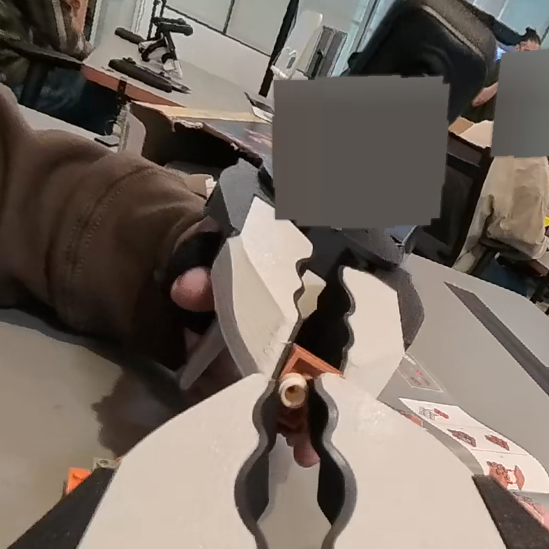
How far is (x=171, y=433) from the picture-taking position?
0.101 metres

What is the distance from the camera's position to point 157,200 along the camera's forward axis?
304 millimetres

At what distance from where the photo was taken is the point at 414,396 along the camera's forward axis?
1.284 ft

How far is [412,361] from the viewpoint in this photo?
451mm

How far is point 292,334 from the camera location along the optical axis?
0.155 meters

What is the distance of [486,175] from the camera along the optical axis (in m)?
2.170

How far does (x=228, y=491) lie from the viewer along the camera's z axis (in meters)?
0.085

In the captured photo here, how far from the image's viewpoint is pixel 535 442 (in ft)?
1.347
